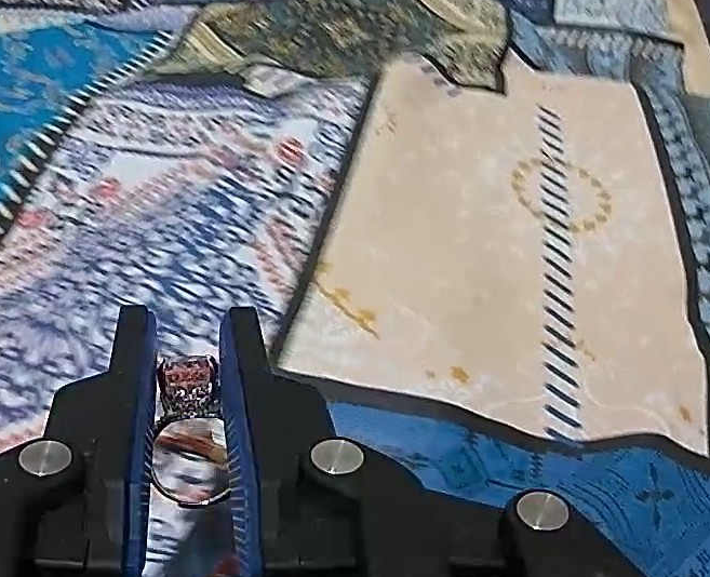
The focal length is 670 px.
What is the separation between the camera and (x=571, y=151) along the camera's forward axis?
0.345m

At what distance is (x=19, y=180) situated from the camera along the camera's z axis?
1.027 feet

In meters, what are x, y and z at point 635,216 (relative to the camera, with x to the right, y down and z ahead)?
(0.141, -0.029, 0.311)

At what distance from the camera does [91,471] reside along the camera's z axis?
0.254 feet

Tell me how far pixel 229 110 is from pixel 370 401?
7.91 inches

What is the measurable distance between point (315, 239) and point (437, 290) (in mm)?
52

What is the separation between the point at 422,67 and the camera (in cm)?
35.7

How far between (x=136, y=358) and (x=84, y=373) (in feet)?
0.407

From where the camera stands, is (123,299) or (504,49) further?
(504,49)

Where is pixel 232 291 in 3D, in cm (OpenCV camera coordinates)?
(-4.4, 0.1, 23.9)

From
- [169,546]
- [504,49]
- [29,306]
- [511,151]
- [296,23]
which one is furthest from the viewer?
[296,23]

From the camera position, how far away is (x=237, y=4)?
47.6cm

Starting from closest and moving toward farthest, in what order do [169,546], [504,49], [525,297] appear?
1. [169,546]
2. [525,297]
3. [504,49]

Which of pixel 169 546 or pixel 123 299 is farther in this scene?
pixel 123 299

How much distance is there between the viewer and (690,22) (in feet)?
1.893

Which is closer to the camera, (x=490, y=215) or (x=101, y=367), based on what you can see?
(x=101, y=367)

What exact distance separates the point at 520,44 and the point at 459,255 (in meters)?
0.231

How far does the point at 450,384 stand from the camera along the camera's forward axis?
22.1 centimetres

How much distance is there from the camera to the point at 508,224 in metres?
0.300

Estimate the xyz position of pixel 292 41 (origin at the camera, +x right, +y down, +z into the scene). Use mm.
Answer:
(-39, -168, 435)

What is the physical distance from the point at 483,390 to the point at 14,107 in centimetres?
30.6

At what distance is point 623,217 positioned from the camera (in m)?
0.310
